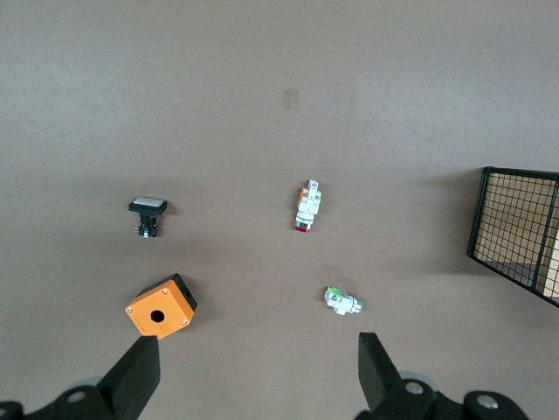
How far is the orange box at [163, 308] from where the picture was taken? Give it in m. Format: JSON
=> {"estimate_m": 0.52}
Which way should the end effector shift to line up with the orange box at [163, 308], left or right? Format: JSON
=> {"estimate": "left"}
